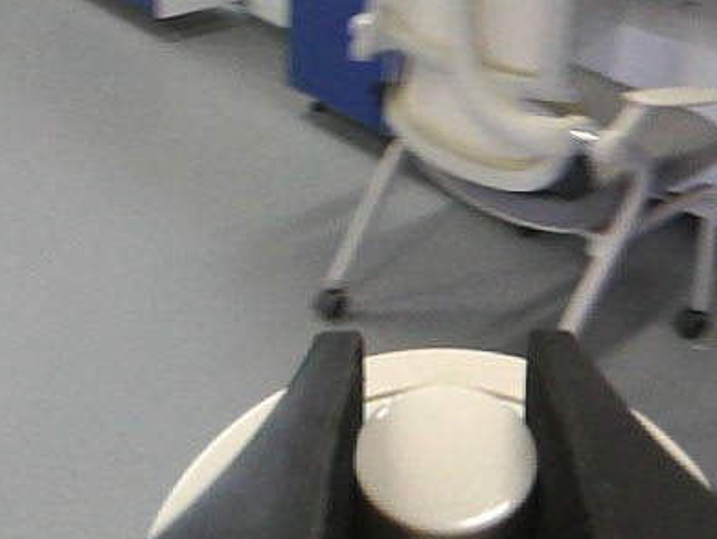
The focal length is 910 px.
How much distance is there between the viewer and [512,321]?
1747 millimetres

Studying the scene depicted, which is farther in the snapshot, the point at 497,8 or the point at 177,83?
the point at 177,83

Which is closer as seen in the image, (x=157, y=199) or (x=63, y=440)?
(x=63, y=440)

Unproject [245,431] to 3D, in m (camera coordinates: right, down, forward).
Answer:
(-0.021, 0.031, 0.181)

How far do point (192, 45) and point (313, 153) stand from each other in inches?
33.30

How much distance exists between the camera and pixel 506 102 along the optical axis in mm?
1177

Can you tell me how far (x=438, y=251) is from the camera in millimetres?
1940

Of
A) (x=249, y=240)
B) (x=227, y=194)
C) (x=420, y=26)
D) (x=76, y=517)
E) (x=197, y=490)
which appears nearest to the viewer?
(x=197, y=490)

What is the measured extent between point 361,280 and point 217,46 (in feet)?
4.406

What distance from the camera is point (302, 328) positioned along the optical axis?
1.729m

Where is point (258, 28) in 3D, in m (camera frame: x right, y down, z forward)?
(-0.339, -0.811, 3.027)

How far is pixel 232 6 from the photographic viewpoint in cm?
314.0

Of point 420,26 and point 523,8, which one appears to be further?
point 420,26

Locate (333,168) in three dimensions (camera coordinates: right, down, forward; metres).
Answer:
(-0.062, -0.249, 2.231)

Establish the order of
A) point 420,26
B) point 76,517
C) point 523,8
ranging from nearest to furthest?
1. point 523,8
2. point 420,26
3. point 76,517

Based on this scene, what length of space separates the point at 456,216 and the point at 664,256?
0.467 m

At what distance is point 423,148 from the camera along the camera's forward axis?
53.99 inches

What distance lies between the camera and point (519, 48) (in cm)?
113.2

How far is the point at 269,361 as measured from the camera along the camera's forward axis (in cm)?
165.3

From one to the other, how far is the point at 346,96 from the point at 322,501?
219.9cm

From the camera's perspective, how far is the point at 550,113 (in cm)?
118.7

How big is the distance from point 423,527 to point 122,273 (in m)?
1.841

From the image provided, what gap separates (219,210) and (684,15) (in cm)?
110.8
